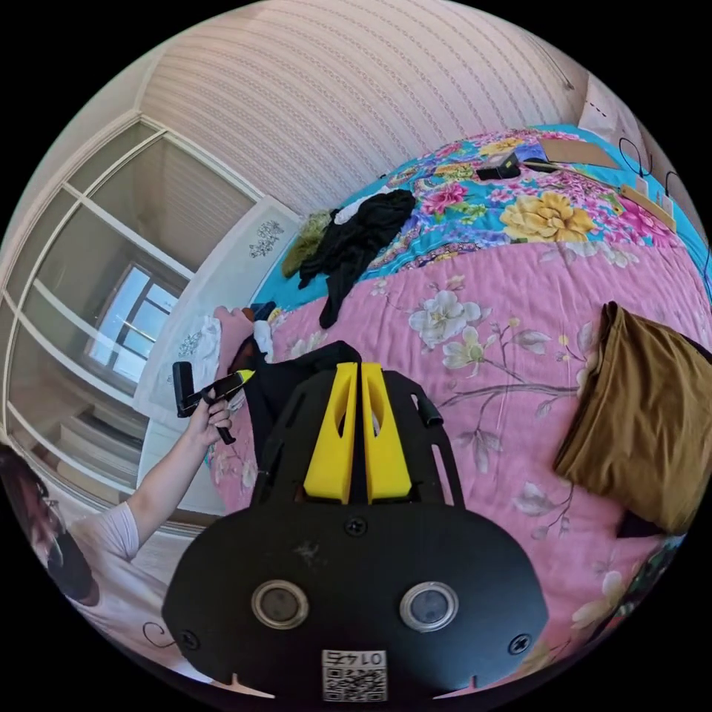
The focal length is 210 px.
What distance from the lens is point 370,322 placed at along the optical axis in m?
0.377

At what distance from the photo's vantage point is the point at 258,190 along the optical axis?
3.533 ft

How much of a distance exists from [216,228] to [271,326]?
1.106 m

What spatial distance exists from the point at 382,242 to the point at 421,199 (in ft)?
0.678

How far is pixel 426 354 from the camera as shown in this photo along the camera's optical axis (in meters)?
0.275

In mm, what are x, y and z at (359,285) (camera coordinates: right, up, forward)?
(3, 185, 464)

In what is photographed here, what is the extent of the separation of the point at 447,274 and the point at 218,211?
1.663 meters

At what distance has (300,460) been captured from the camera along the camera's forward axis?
0.066 metres

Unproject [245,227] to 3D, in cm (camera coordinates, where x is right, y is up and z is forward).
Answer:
(-70.0, 85.6, 102.4)

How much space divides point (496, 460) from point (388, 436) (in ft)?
0.573

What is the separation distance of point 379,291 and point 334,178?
1.111 m

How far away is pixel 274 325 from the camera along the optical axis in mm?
718

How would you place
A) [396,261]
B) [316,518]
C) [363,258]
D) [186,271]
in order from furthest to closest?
[186,271], [363,258], [396,261], [316,518]

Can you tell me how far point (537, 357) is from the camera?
17.6cm

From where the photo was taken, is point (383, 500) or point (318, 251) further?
point (318, 251)

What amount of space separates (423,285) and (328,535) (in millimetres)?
369

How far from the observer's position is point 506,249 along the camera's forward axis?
0.253 metres

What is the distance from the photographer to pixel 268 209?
110.5 centimetres

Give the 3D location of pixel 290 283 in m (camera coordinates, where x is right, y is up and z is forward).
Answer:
(-0.303, 0.363, 0.863)

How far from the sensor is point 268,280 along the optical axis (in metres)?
1.096

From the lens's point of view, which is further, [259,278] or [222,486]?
[259,278]

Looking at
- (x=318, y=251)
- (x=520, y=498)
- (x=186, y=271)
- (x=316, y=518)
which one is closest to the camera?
(x=316, y=518)

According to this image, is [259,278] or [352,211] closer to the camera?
[352,211]
